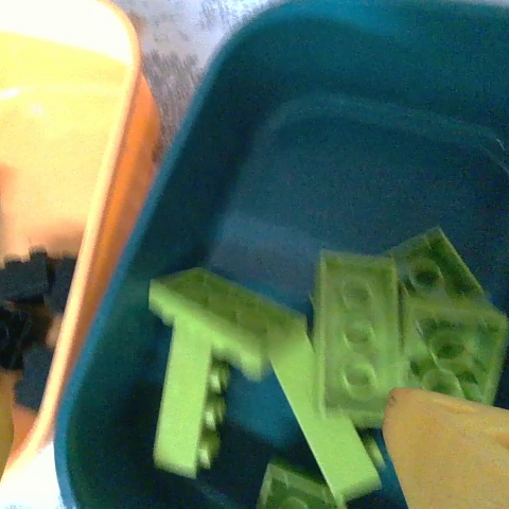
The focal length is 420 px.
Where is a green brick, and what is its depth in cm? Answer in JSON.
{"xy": [361, 365], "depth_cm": 15.9}
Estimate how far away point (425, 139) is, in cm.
20.7
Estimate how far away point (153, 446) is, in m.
0.204
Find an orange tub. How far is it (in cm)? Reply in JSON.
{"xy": [16, 100], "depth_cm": 28.4}
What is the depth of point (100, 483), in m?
0.165
